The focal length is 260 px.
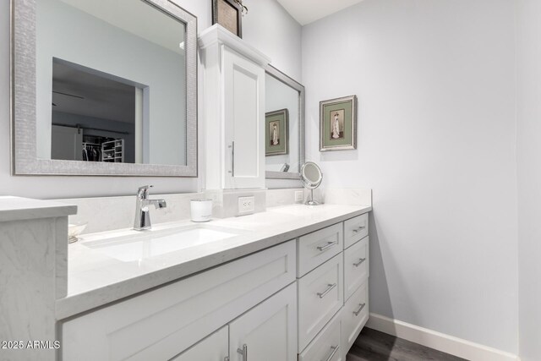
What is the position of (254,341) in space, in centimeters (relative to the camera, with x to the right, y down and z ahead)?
(-5, 49, 80)

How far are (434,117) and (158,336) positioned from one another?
1.89m

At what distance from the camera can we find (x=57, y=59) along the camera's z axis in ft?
2.86

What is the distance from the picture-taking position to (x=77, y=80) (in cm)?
92

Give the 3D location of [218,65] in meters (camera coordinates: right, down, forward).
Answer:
(-0.26, -0.58, 1.31)

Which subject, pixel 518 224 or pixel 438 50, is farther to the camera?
pixel 438 50

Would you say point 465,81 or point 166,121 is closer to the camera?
point 166,121

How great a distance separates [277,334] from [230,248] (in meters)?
0.42

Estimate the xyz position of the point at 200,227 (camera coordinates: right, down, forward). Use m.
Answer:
(-0.30, 0.20, 1.11)

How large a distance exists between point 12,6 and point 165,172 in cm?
69

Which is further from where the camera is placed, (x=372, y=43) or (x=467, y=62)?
(x=372, y=43)

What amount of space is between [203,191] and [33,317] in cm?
97

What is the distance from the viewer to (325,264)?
48.9 inches

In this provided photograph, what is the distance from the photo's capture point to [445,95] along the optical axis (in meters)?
1.67

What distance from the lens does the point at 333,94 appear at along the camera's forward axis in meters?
2.13

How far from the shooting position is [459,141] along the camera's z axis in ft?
5.33

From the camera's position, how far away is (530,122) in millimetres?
1233

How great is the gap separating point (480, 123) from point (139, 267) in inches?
75.1

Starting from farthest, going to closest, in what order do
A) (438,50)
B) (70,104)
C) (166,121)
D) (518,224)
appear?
1. (438,50)
2. (518,224)
3. (166,121)
4. (70,104)

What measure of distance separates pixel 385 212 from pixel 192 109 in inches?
57.4

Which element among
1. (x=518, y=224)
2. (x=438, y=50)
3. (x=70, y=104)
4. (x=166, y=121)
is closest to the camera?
(x=70, y=104)

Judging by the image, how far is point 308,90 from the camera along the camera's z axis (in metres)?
2.27

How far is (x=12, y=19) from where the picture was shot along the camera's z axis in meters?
0.78
